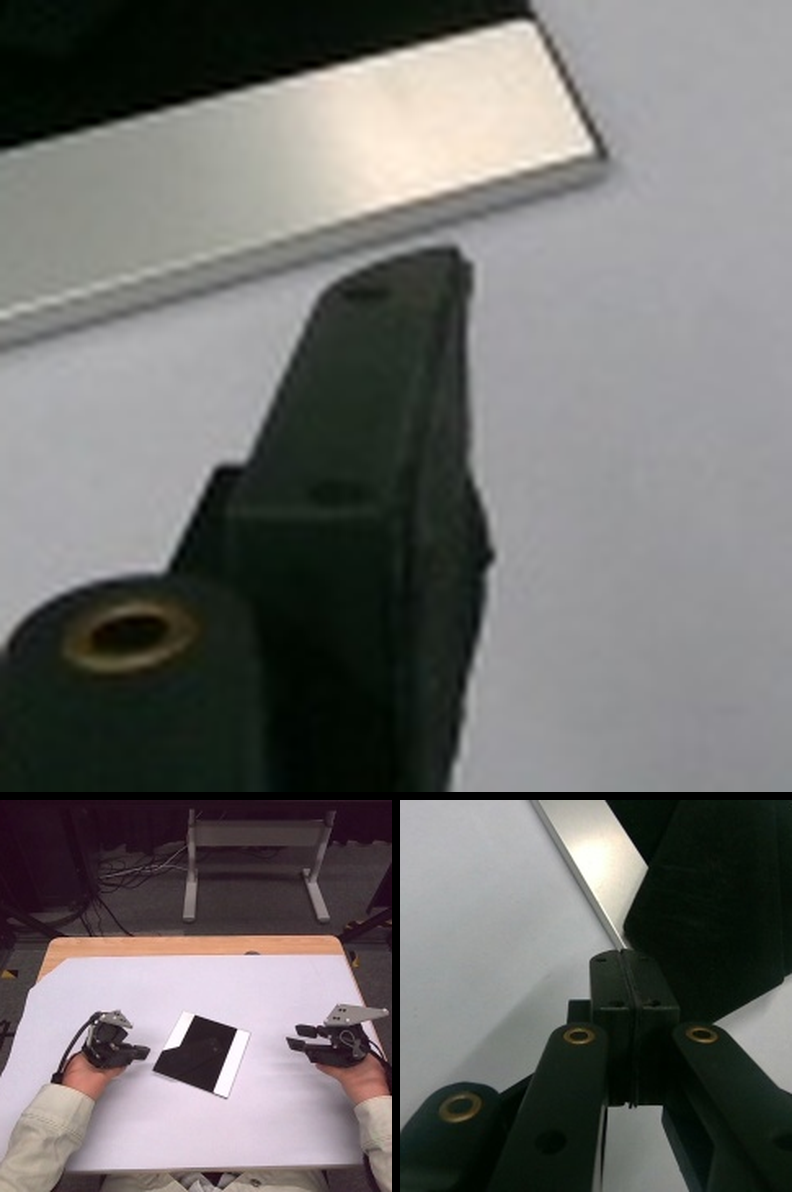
Query: What distance separates the point at [4, 371] from the point at [364, 767] (centimeters)? Reply in plain English.
Result: That's roughly 14.1cm.
Query: how far past the point at [364, 767] is the point at [4, 371], depth-wise
(Unit: centimeters) Reply in plain English.
Result: The point at [4, 371] is farther by 13.0cm.
Query: Next: the point at [533, 745] or the point at [193, 660], which is closer to the camera? Reply in plain English.
Result: The point at [193, 660] is closer.
Query: What's farther from the viewpoint: the point at [124, 166] or the point at [420, 632]? Reply in plain English.
Result: The point at [124, 166], by depth.
Query: What depth does the camera see the point at [208, 131] at (centimeters)? Reply in plain English.
Result: About 22.2cm.
Query: I'm wondering how far the point at [420, 632] is from the point at [193, 660]. (Unit: centimeters) Reply in plain English.
Result: ~1.3cm
